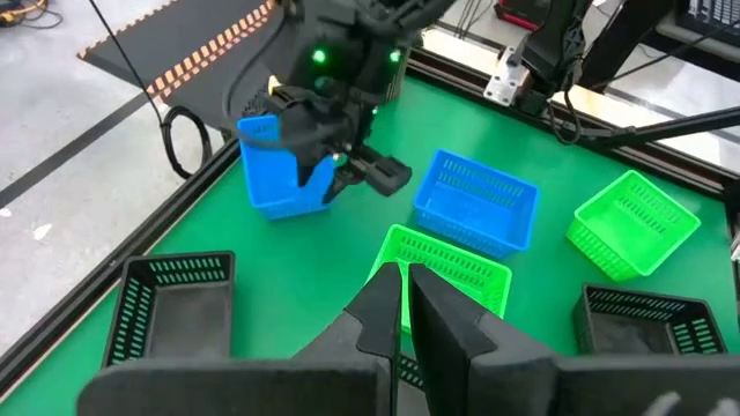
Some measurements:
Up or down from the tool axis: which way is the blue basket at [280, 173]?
Down
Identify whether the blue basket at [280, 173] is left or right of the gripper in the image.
Left
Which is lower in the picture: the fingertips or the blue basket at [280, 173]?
The fingertips
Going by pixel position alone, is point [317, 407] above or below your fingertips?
Below
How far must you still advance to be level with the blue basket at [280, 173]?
Approx. 41 cm
